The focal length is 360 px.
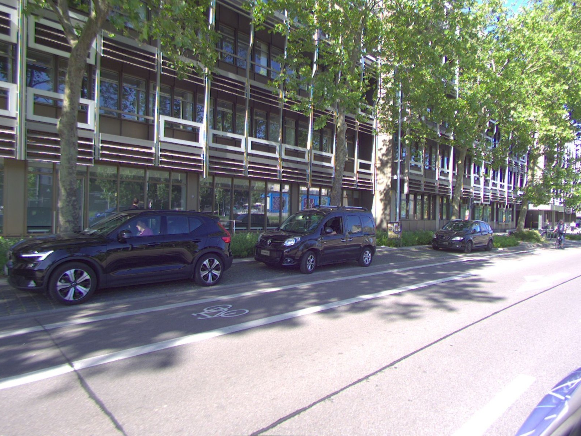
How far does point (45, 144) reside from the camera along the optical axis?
12.6 meters

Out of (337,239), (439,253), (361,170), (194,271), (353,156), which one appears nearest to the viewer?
(194,271)

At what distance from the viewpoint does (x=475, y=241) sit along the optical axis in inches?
712

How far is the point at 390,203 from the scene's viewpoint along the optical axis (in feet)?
88.1

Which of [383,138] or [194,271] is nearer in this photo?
[194,271]

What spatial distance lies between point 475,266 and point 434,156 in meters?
21.2

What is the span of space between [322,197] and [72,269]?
86.5 ft

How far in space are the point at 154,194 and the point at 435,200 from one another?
2416cm

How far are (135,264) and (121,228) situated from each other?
0.72 metres

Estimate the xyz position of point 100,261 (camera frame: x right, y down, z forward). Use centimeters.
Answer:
(-337, 73, 620)

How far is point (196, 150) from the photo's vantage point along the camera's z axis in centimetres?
1706

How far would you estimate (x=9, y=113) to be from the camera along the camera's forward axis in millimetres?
11931

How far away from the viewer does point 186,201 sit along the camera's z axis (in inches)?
712

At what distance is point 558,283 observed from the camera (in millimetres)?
9195

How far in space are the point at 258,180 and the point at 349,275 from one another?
1342 cm

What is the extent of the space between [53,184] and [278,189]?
1421cm

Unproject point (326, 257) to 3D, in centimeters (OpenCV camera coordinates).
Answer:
(103, 106, 1031)

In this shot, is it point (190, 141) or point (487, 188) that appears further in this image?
point (487, 188)

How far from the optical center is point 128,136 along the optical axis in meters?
15.8

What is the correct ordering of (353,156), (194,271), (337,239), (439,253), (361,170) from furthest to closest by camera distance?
(361,170) → (353,156) → (439,253) → (337,239) → (194,271)

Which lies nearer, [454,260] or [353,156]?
[454,260]

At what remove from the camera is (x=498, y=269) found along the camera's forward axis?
11701mm

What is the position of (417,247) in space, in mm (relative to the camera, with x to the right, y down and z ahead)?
(6277, 1422, 18233)
